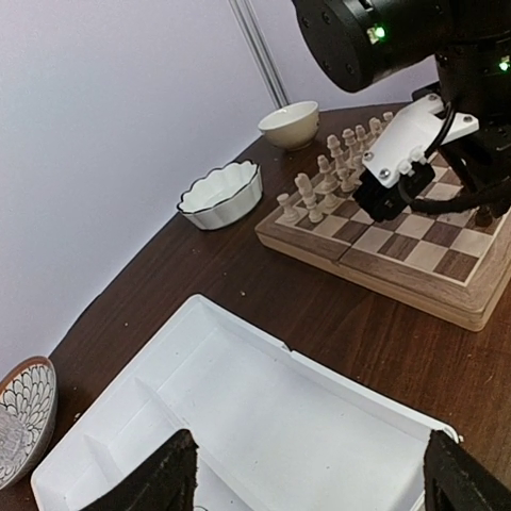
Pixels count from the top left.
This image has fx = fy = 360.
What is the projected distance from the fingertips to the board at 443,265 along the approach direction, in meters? 0.199 meters
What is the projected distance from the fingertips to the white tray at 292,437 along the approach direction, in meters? 0.108 meters
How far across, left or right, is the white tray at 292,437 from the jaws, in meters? left by 0.014 meters
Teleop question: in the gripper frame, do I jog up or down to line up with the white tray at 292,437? down
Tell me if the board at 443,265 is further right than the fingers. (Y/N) Y
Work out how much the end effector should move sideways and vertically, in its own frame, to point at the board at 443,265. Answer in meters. right by 0.110 meters; down by 0.030 meters
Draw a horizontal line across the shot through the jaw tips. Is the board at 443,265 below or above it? above
